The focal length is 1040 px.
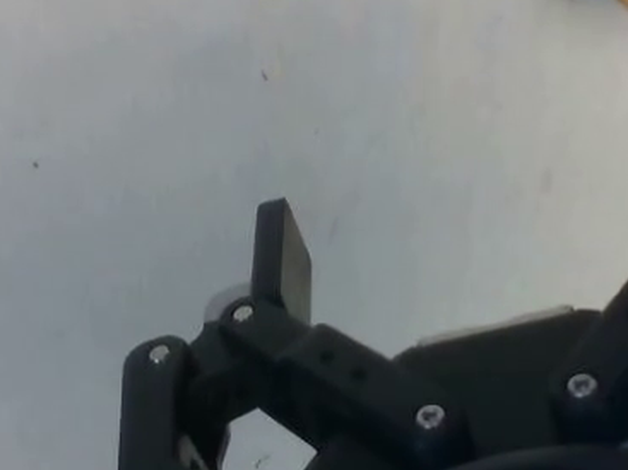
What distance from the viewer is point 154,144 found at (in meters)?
0.461

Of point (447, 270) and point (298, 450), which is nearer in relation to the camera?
point (447, 270)

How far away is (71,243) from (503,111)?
8.28 inches

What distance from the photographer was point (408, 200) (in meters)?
0.474

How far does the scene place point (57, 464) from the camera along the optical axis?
60.2cm

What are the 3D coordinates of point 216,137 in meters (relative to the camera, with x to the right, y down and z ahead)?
(-0.042, -0.042, 0.458)

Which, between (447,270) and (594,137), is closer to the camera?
(594,137)

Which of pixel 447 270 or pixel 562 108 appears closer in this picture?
pixel 562 108

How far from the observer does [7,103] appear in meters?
0.453

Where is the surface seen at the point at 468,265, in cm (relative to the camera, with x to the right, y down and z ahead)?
(7.4, 1.5, 49.7)

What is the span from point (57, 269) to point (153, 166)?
8.1 cm

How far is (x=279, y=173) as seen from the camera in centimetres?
46.7

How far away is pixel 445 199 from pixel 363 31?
0.091m

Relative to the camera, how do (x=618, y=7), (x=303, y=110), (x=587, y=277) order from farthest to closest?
(x=587, y=277) → (x=303, y=110) → (x=618, y=7)

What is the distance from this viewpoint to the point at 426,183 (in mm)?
467

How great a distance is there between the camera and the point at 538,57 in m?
0.426

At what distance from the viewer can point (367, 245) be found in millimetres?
491

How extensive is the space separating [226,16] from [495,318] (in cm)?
20.2

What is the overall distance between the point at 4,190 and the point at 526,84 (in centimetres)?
23.6

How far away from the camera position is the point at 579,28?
41.8 cm

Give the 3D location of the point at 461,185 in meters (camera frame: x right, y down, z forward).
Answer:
(0.066, -0.022, 0.467)

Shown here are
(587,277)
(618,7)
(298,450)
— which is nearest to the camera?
(618,7)

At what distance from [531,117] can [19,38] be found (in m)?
0.213
